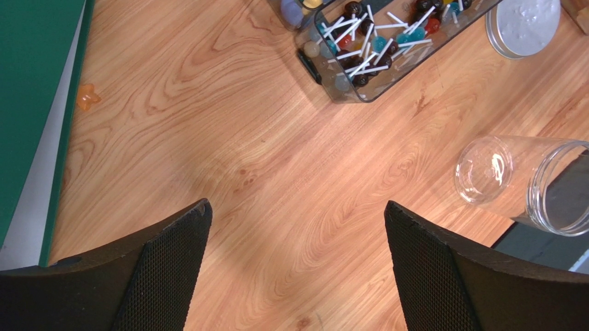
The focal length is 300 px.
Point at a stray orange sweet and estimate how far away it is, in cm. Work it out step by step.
Position in the image: (86, 96)
Opposite edges: (80, 85), (91, 105)
Apparent span = √((91 - 80)² + (105 - 85)²) = 23 px
True span ≈ 1.7 cm
Depth = focal length × true span / apparent span = 300 × 1.7 / 23 = 22.2 cm
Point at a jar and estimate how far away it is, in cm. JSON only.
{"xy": [525, 183], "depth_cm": 27.1}
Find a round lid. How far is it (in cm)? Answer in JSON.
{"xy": [523, 26], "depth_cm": 31.6}
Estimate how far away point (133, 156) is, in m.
0.252
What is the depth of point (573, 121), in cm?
36.9
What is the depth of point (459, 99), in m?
0.323
